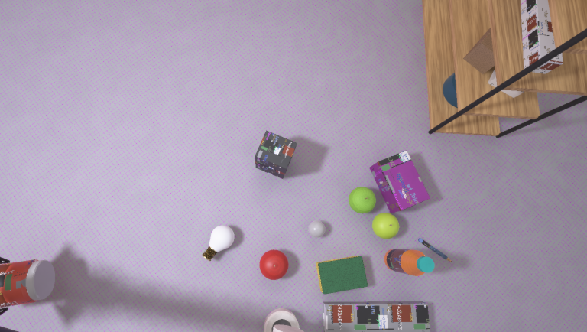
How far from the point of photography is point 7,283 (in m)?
0.606

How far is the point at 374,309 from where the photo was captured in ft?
2.505

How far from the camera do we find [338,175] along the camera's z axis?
853 millimetres

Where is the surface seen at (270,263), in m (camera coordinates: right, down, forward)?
(-0.050, 0.213, 0.734)

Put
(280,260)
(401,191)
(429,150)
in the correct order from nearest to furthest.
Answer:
(280,260)
(401,191)
(429,150)

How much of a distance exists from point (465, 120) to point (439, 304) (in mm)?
472

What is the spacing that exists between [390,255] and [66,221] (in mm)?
760

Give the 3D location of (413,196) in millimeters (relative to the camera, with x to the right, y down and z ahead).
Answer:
(278, 70, 789)

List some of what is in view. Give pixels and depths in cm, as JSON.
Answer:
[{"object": "sponge", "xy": [341, 275], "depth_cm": 76.7}, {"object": "box", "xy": [274, 154], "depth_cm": 72.2}, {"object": "bottle", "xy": [408, 262], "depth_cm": 69.9}]

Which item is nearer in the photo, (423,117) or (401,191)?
(401,191)

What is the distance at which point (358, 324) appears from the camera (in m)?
0.753

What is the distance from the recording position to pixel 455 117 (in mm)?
783

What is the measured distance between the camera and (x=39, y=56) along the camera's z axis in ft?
2.772

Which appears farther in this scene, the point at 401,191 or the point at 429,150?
the point at 429,150

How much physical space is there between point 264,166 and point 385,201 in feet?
1.037

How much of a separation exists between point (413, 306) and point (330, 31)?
28.84 inches

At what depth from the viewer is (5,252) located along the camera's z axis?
74.0cm

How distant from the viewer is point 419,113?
2.990 ft
